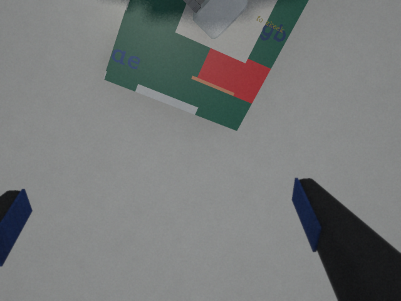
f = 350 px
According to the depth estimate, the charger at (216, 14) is 0.262 m from the camera.
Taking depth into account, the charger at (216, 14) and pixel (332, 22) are 0.117 m apart.
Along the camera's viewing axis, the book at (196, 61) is 0.303 m out.
